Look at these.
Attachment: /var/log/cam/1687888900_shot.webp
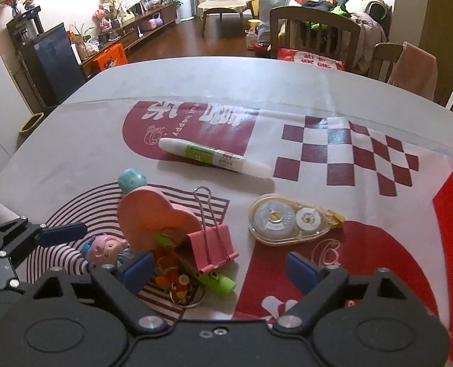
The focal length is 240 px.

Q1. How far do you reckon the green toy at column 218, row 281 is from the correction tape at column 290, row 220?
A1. 8.2 centimeters.

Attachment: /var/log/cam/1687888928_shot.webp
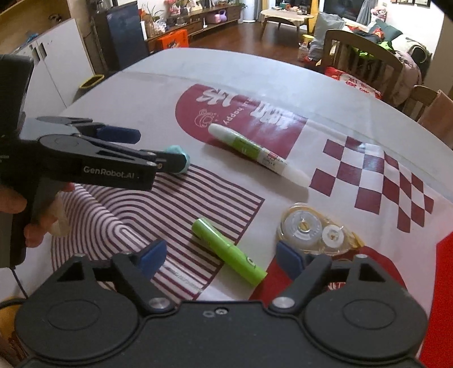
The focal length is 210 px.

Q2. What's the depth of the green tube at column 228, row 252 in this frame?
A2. 17.7 centimeters.

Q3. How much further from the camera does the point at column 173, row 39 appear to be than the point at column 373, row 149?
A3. 176.9 centimeters.

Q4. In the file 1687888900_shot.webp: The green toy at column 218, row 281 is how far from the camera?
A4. 17.3 centimeters.

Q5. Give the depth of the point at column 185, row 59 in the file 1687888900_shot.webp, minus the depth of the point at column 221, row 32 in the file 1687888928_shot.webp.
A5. -229.4 centimeters.

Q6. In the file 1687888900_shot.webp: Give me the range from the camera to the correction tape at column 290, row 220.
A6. 20.4 centimeters.

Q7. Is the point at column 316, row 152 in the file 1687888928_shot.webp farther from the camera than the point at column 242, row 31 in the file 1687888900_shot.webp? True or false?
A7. False.

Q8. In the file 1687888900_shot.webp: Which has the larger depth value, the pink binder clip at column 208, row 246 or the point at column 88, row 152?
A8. The point at column 88, row 152.

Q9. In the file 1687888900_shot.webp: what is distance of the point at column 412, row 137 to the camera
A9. 29.1 centimeters.

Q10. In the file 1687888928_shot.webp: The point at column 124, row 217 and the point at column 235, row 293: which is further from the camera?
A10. The point at column 124, row 217.

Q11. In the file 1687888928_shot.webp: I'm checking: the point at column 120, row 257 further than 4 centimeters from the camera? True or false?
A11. True.

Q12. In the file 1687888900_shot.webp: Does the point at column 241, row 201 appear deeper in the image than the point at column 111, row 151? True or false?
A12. False.

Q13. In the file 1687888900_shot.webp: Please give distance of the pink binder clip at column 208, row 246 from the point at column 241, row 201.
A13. 7.7 centimeters.

